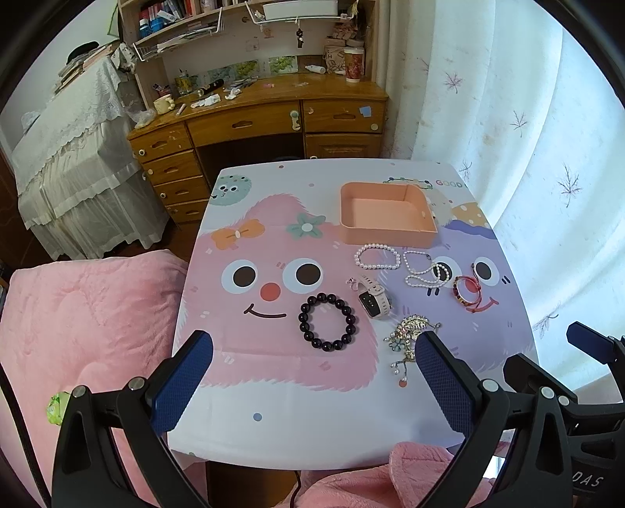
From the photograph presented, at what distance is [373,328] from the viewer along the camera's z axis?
35.1 centimetres

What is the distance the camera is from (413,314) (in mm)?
350

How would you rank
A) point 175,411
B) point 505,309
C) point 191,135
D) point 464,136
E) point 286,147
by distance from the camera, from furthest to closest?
1. point 286,147
2. point 191,135
3. point 464,136
4. point 505,309
5. point 175,411

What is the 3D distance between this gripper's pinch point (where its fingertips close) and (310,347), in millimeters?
228

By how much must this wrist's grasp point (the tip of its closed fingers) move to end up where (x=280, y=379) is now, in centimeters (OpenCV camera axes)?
(-4.4, 13.0, 18.7)

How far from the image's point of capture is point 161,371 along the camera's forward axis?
0.237 feet

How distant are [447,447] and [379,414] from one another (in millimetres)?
130

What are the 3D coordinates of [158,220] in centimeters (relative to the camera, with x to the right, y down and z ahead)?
(-93.0, -27.4, 123.1)

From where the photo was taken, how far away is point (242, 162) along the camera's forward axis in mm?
1289

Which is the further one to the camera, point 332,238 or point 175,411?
point 332,238

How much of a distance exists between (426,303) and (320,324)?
18.0 cm

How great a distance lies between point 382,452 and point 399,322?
202 millimetres

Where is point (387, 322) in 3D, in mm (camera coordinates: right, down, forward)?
(118, 88, 355)

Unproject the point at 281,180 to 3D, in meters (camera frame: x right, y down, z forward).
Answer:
(-0.071, -0.204, 0.550)

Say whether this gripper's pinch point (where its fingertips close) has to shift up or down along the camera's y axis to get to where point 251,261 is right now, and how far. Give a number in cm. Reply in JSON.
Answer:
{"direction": "up", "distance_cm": 4.1}

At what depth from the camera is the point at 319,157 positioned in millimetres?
999

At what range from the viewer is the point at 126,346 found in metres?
0.468

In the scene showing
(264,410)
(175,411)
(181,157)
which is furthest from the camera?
(181,157)

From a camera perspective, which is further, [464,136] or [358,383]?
[464,136]

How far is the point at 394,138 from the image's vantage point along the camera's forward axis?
807mm

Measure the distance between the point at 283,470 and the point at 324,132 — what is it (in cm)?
106.3

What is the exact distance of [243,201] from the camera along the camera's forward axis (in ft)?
1.698

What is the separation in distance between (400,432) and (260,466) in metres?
0.204

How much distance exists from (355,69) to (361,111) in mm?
252

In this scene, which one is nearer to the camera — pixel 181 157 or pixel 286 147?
pixel 181 157

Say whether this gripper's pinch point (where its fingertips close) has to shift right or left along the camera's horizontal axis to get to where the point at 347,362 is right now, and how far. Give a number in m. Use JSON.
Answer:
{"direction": "right", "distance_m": 0.052}

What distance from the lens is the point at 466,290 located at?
373 mm
